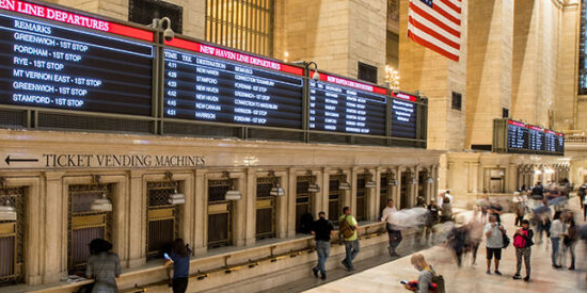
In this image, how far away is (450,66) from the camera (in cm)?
2346

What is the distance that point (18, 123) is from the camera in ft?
21.2

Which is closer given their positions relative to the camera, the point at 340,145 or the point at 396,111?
the point at 340,145

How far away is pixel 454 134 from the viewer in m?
24.5

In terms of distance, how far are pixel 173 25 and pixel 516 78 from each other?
33.4 meters

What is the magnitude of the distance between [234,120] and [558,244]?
9.91 m

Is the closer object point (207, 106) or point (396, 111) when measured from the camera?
point (207, 106)

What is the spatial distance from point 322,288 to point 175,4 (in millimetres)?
6714

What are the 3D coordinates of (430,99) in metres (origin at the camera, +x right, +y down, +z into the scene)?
(6.08, -2.11, 23.56)

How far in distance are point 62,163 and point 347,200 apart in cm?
856

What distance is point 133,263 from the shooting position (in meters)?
8.06

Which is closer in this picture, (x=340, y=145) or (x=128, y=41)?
(x=128, y=41)

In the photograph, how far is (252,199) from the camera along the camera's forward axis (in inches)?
418

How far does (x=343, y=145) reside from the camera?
13.2m

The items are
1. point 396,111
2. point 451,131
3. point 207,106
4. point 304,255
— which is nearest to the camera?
point 207,106

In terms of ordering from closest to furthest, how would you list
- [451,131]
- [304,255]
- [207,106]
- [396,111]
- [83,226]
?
[83,226] → [207,106] → [304,255] → [396,111] → [451,131]

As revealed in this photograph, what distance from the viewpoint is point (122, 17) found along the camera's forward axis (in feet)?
29.4

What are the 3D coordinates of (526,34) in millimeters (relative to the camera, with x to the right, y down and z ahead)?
(16552, -8028, 38137)

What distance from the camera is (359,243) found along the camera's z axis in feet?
45.7

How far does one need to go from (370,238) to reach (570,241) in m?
5.03

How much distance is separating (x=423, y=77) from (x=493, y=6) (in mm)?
9516

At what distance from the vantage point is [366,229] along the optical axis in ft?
48.2

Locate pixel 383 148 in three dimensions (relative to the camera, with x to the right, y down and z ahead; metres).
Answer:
(2.58, 0.06, 15.16)
